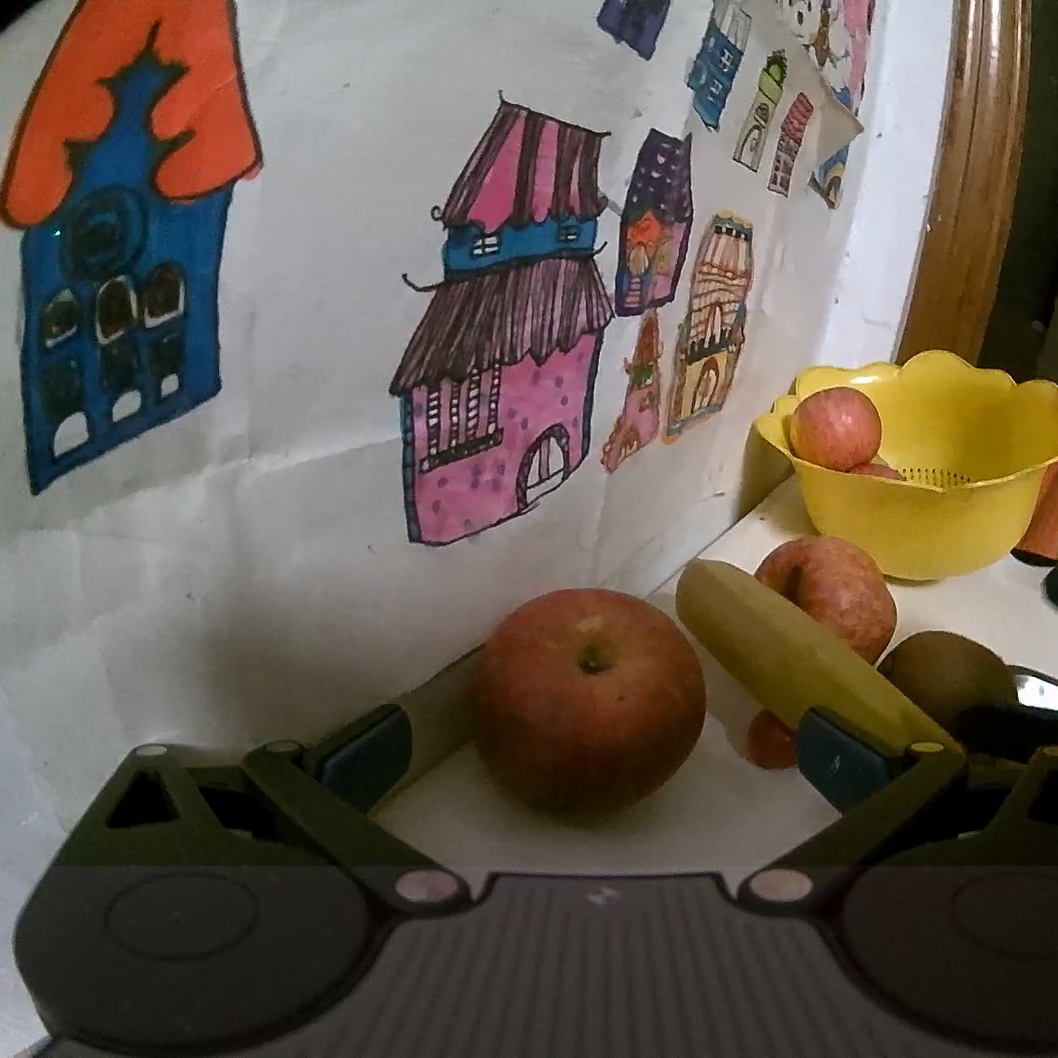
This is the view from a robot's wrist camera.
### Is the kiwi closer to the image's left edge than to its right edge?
No

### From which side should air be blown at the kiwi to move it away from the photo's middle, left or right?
Left

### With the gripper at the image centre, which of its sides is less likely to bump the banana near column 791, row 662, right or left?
Left

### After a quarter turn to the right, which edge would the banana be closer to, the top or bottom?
Bottom

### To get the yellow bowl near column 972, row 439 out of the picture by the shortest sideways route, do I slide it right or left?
Right

